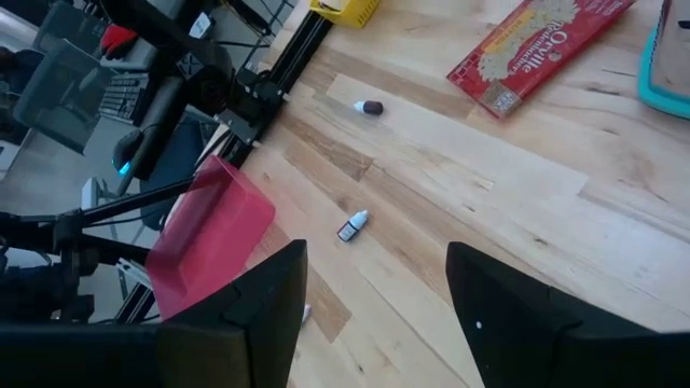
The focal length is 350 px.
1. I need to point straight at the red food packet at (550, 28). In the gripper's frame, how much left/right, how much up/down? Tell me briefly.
It's 8.2 inches right and 3.6 inches up.
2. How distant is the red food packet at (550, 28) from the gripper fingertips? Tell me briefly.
15.4 inches from the fingertips.
